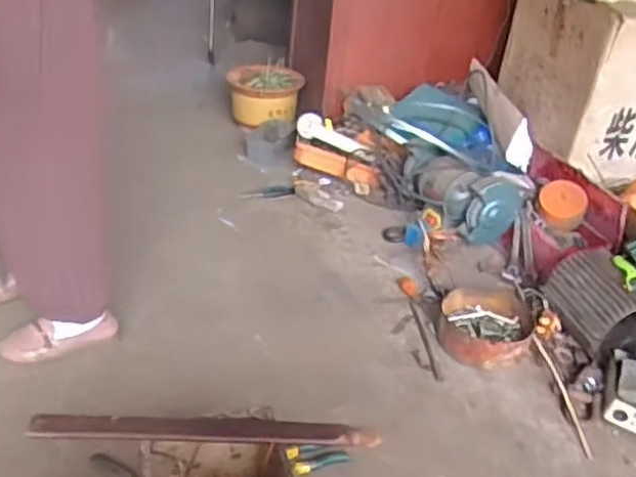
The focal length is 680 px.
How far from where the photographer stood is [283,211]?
1954 millimetres

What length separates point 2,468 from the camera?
1.10m

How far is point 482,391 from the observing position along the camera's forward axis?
1384 mm

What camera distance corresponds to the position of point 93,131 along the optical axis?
125.6 centimetres

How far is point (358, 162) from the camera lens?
2.08 meters

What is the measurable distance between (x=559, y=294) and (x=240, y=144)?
1.18m

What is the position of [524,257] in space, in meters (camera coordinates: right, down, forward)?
(0.542, 0.050, 1.805)

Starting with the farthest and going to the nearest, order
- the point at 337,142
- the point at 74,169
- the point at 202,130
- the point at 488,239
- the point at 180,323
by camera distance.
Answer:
the point at 202,130
the point at 337,142
the point at 488,239
the point at 180,323
the point at 74,169

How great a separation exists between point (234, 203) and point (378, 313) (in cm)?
59.6

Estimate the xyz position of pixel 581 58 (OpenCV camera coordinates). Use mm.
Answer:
(708, -485, 1863)

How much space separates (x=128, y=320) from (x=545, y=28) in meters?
1.46

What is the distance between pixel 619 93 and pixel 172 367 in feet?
4.52

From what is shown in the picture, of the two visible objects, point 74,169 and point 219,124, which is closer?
point 74,169

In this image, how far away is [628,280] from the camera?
1436 mm

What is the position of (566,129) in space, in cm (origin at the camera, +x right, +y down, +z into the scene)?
(69.5, -30.5, 193.1)

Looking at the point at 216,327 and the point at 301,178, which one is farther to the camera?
the point at 301,178

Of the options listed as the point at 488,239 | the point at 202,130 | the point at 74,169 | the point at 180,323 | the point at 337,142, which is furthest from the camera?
the point at 202,130

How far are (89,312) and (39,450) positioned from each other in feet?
0.95

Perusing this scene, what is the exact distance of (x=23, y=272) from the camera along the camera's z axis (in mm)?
1269

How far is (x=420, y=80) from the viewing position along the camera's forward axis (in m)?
2.25

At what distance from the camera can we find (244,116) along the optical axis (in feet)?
7.75

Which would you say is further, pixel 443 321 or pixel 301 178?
pixel 301 178

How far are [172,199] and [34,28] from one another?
886mm
